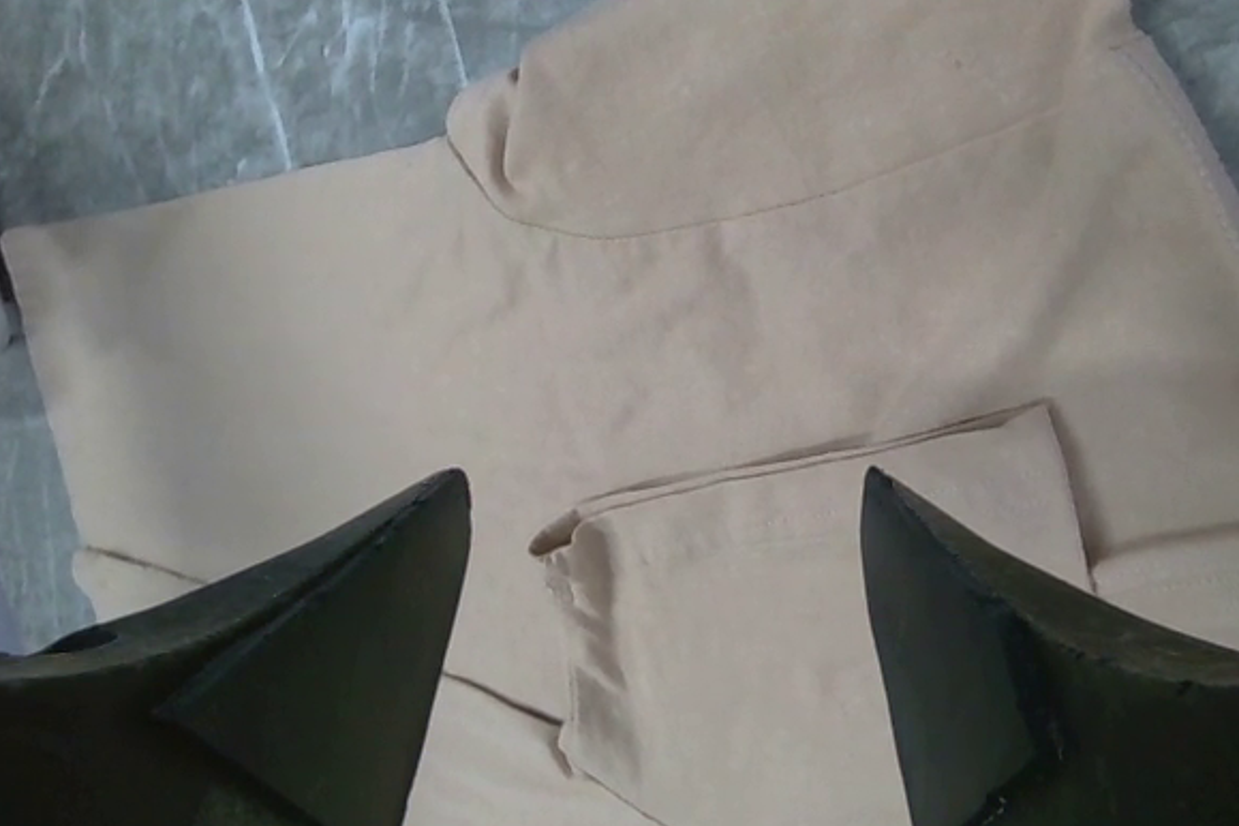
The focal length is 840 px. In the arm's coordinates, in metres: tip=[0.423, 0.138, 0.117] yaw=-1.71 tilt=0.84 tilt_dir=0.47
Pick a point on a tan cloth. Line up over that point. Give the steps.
Tan cloth: pixel (867, 178)
Spot straight below the gripper: (873, 388)
Offset right in the picture ≈ -0.003 m
Offset up in the picture ≈ 0.056 m
Picture right, in the arm's axes = (cos(yaw), sin(yaw)) = (cos(-1.71), sin(-1.71)) = (-0.139, -0.990)
Picture up, in the arm's axes = (-sin(yaw), cos(yaw)) = (0.990, -0.139)
Move = offset right * picture right + offset up * picture up = -0.003 * (-0.139, -0.990) + 0.056 * (0.990, -0.139) = (0.056, -0.005) m
Goal = tip + move = (0.423, 0.138) + (0.056, -0.005) = (0.479, 0.133) m
Length of the move = sqrt(0.056^2 + (-0.005)^2) = 0.056 m
Lined up already (within 0.02 m)? 0.056 >= 0.02, so no
